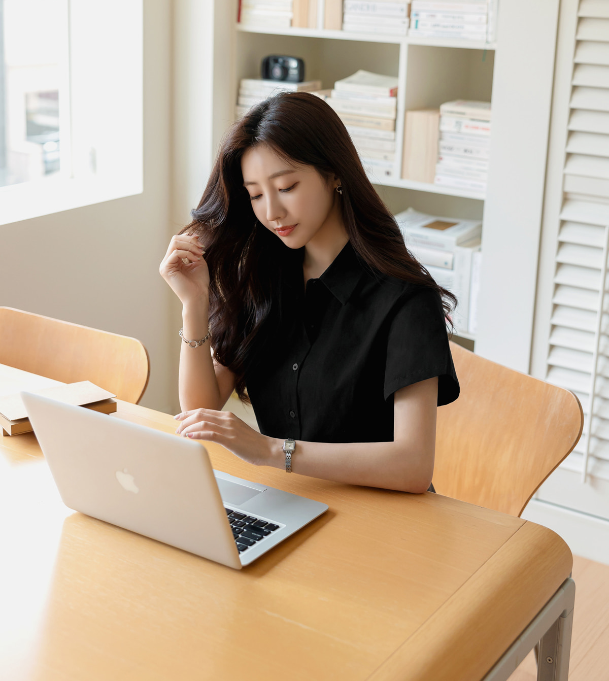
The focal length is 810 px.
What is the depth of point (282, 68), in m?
2.770
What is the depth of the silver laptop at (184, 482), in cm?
100.0
